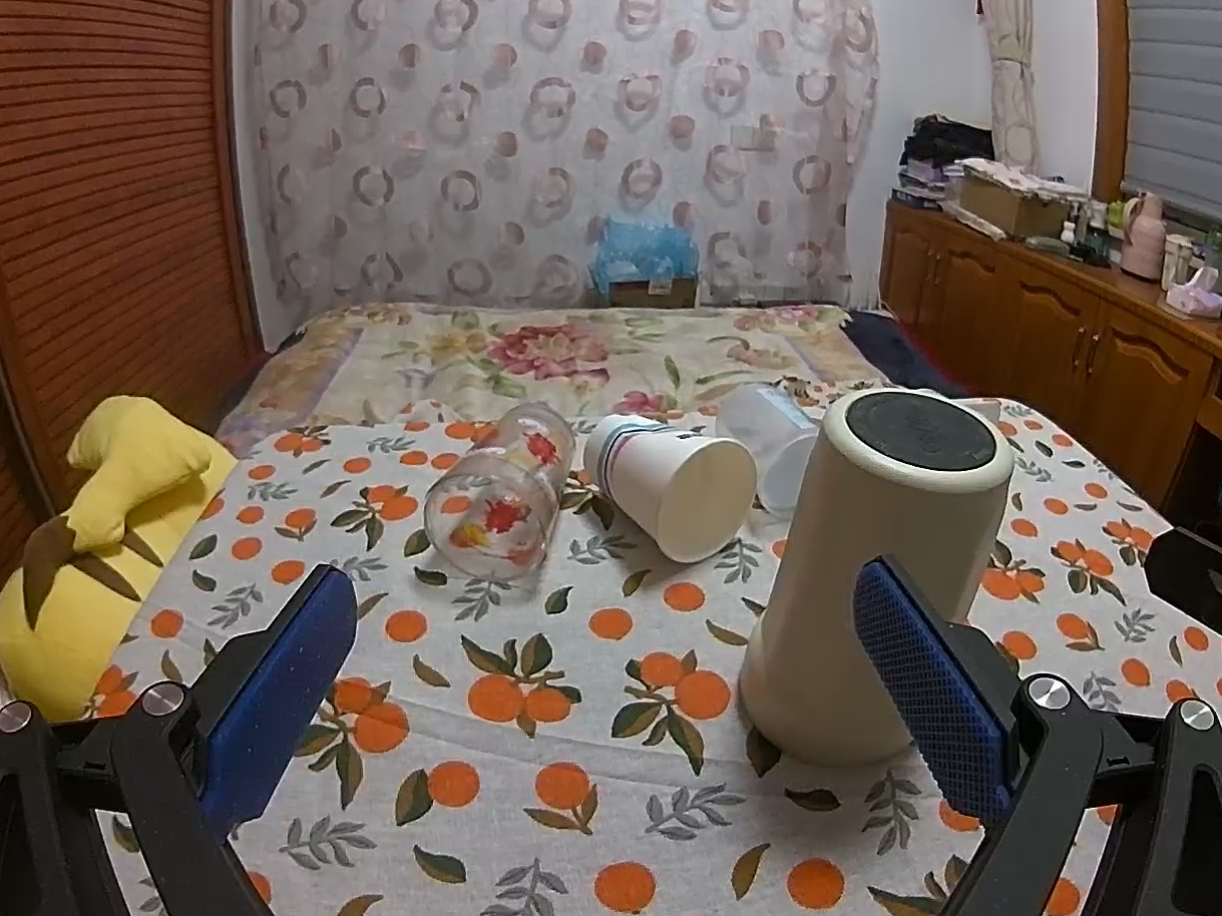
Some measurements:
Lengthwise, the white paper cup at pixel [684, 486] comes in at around 93 mm.
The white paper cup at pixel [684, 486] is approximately 60 mm in width.
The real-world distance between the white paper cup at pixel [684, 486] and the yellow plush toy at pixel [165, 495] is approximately 526 mm.
